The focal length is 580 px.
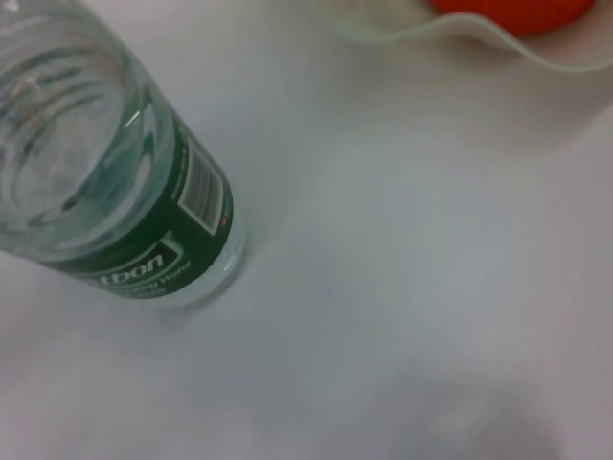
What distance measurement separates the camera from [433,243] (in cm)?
21.5

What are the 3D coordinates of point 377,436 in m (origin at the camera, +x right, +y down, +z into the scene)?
(0.022, 0.069, 0.197)

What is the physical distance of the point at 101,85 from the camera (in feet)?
0.41

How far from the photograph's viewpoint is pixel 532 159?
219 mm

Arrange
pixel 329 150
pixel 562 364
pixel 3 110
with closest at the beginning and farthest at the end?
1. pixel 3 110
2. pixel 562 364
3. pixel 329 150

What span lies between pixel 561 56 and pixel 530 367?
0.384ft

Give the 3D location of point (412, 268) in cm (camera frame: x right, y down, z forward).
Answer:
(3.6, 1.4, 21.3)

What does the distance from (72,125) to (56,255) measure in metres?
0.03

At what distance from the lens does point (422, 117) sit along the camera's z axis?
0.756ft

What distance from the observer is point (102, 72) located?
0.417 ft

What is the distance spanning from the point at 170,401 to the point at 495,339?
117mm

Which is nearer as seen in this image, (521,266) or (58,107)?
(58,107)

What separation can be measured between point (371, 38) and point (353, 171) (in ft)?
0.18

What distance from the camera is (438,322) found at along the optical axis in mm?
206

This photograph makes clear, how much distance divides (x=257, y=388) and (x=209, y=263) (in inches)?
2.04

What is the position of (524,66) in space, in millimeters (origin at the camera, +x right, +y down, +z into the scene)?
(83, -65, 230)

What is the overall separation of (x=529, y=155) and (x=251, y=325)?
0.12 meters

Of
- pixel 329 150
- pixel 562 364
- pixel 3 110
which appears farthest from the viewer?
pixel 329 150

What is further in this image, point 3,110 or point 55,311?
point 55,311

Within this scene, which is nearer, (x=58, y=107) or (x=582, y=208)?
(x=58, y=107)

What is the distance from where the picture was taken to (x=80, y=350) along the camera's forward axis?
0.22 metres

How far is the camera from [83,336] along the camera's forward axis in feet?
0.74

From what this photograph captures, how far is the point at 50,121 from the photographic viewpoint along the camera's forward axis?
0.12 m
